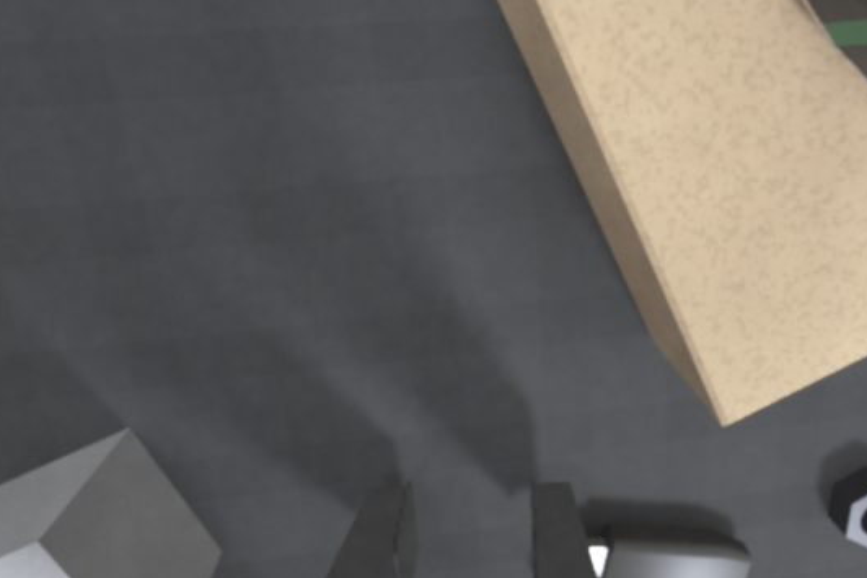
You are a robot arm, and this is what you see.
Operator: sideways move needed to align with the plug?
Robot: 36 mm to the right
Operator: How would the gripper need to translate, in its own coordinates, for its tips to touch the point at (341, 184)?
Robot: 19 mm to the left, then 55 mm up, then 10 mm forward
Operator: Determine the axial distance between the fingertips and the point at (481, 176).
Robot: 13 mm
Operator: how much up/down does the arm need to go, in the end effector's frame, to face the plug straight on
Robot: 16 mm down
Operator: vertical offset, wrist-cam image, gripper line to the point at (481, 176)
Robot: 56 mm up
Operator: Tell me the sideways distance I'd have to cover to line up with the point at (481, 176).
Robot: 2 mm to the right
